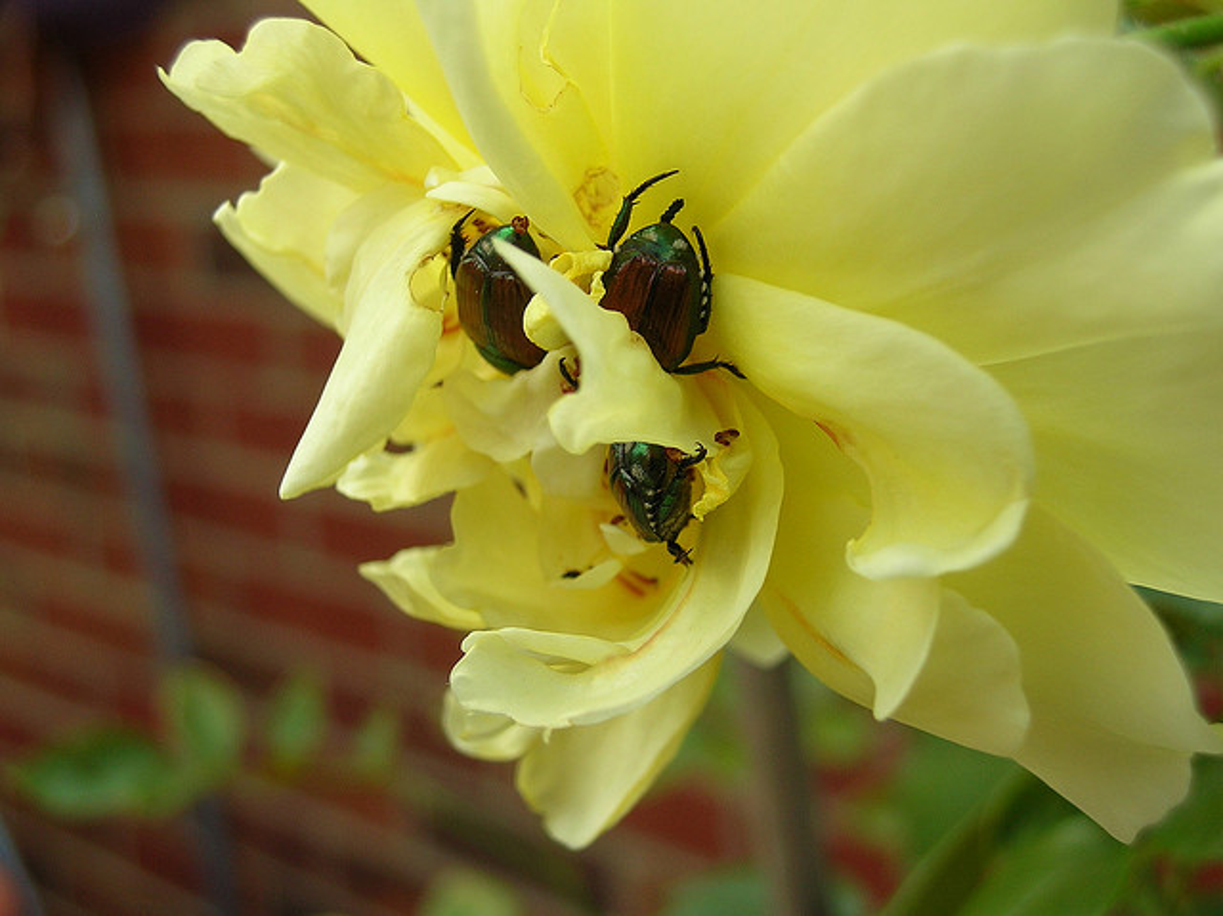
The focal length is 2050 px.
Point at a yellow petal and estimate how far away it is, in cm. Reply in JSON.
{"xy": [1000, 201], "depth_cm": 13.3}
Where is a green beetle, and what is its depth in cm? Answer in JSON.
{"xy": [662, 283], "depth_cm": 15.0}
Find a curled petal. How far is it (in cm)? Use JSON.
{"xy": [669, 633], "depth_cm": 15.5}
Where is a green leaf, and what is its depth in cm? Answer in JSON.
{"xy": [203, 721], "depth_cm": 37.5}
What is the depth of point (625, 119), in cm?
15.4
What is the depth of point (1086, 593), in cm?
14.6
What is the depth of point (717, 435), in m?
0.157
